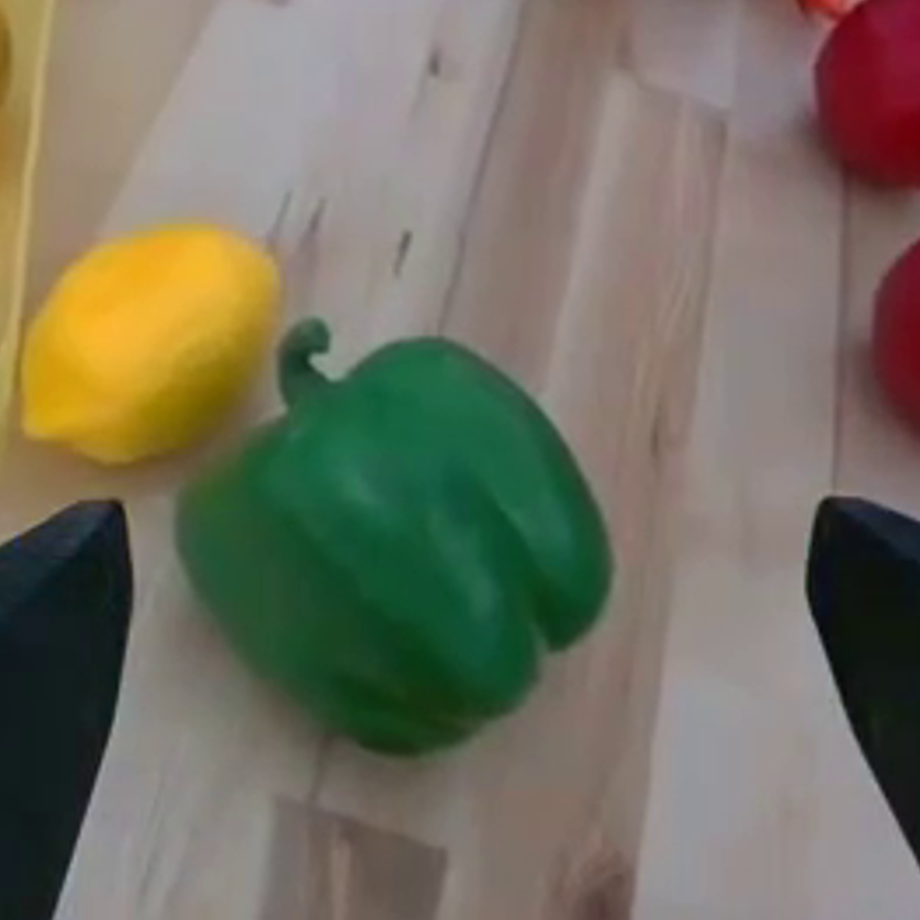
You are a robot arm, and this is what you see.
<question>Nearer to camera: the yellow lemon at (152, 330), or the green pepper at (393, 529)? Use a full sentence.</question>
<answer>Between the yellow lemon at (152, 330) and the green pepper at (393, 529), the one closer to the camera is the green pepper.</answer>
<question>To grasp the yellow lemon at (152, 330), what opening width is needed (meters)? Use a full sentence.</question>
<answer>Width-wise, the yellow lemon at (152, 330) comes in at 0.048 meters.</answer>
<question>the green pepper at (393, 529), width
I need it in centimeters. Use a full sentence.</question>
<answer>The breadth of the green pepper at (393, 529) is about 7.0 centimeters.</answer>
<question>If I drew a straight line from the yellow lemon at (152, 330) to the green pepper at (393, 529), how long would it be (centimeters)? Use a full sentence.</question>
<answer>The distance of the yellow lemon at (152, 330) from the green pepper at (393, 529) is about 7.6 centimeters.</answer>
